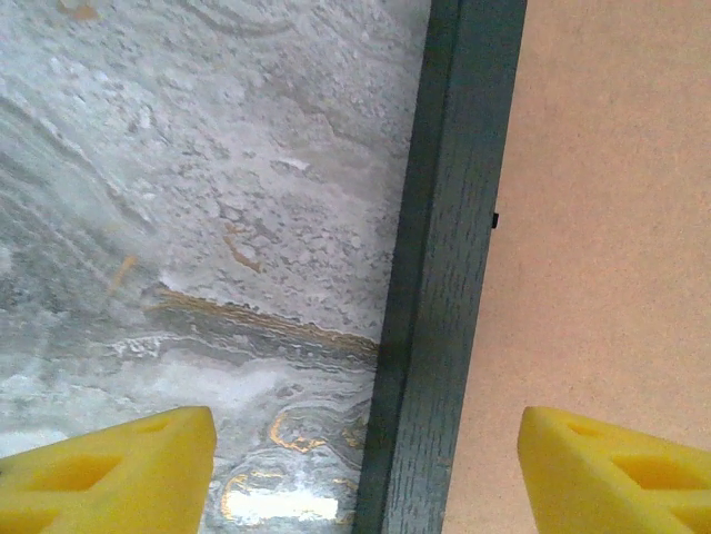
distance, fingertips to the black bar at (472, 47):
10 cm
